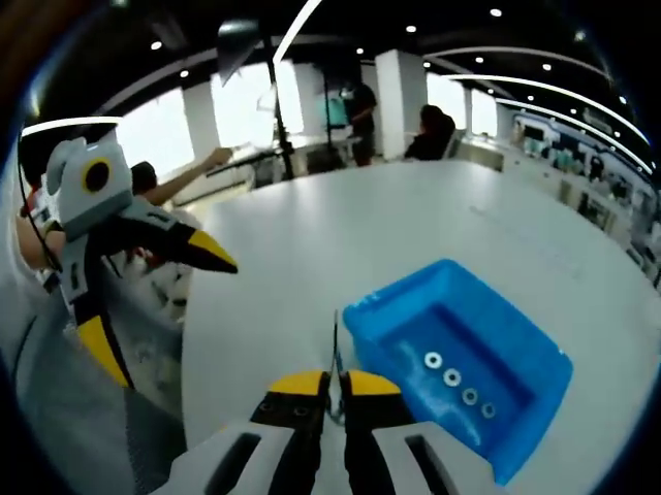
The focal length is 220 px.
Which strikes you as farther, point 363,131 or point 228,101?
point 228,101

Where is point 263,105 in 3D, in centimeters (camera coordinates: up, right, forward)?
(60.1, -26.1, 64.0)

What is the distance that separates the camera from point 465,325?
0.596 ft

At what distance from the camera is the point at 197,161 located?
3029 millimetres

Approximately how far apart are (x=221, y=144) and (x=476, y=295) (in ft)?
13.529

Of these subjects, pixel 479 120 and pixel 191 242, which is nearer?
pixel 191 242

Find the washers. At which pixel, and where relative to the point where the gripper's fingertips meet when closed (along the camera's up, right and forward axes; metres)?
(451,376), offset (-0.035, 0.097, 0.023)

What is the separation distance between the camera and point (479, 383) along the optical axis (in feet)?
0.447

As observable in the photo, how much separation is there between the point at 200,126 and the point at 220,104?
503 mm

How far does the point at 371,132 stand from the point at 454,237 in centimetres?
213.4

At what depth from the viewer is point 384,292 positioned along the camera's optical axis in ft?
0.562

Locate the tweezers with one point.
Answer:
[336,356]

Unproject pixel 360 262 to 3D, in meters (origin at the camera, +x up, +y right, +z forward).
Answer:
(0.002, 0.038, 0.292)

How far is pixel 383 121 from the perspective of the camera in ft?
10.433

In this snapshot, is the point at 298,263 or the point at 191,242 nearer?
the point at 191,242

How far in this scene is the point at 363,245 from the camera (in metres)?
0.324

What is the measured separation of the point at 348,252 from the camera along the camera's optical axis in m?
0.314

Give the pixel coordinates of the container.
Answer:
(516, 403)

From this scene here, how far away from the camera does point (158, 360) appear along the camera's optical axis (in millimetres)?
172

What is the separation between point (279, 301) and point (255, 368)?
0.087 metres
